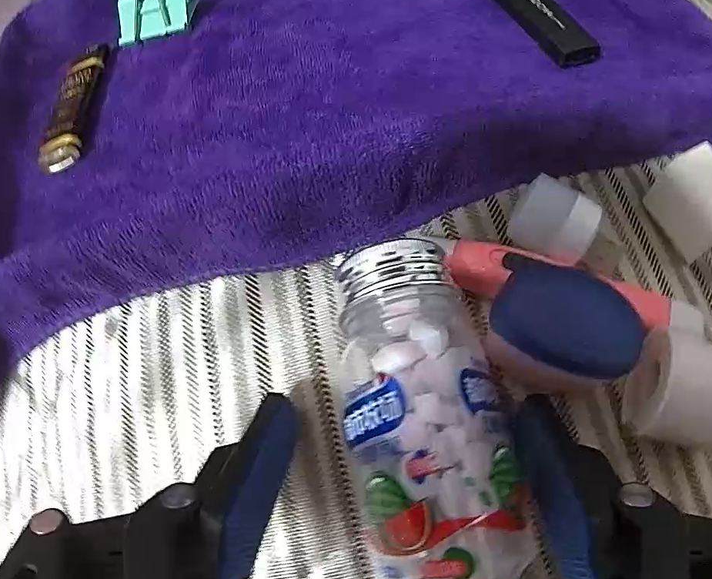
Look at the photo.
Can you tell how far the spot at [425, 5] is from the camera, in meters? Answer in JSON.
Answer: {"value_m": 0.184}
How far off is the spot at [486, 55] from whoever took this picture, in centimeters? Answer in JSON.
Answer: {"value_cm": 16.6}
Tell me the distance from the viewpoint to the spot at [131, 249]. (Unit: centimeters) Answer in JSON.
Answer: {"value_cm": 12.0}
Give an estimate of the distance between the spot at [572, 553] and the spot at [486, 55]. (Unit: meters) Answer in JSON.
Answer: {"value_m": 0.172}
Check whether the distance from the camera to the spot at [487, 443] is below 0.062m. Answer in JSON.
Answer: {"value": false}
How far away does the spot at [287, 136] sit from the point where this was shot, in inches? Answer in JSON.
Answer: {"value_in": 6.2}
